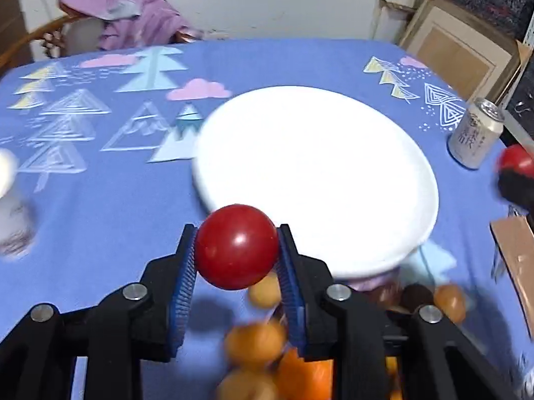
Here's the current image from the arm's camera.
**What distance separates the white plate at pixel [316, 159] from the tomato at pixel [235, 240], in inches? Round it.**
10in or so.

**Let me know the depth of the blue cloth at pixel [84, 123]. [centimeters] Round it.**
Looks like 37cm.

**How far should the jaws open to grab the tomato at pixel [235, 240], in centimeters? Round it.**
Approximately 3cm.

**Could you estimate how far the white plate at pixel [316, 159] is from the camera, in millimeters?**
It's roughly 339mm from the lens.

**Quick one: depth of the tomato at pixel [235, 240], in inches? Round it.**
It's roughly 4in from the lens.

